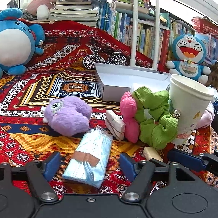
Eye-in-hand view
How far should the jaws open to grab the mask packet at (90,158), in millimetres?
About 38 mm across.

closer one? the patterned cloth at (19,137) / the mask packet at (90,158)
the mask packet

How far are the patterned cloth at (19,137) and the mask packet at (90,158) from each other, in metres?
My estimate is 0.108 m.

